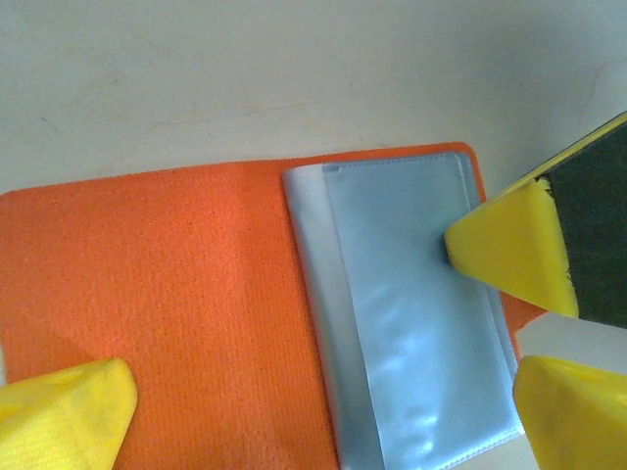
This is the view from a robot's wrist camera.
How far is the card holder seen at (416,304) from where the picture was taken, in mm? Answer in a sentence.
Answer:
The card holder seen at (416,304) lies at roughly 121 millimeters from the camera.
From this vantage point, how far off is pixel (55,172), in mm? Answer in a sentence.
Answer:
Seen from the camera, pixel (55,172) lies at a depth of 97 millimeters.
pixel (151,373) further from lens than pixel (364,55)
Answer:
No.
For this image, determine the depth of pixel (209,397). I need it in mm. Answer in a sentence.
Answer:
Seen from the camera, pixel (209,397) lies at a depth of 102 millimeters.
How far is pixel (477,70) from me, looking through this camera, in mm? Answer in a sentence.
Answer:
From the lens, pixel (477,70) is about 149 millimeters away.
